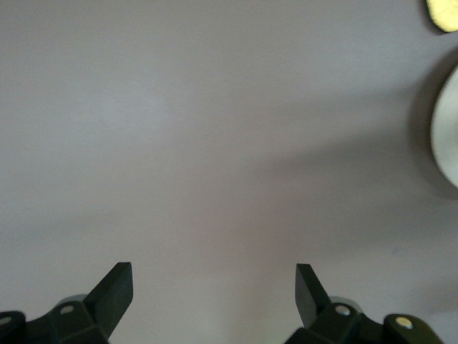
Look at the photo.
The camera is 20.3 inches above the table.
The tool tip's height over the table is 14.6 inches.
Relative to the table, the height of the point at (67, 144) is 0.0 inches.
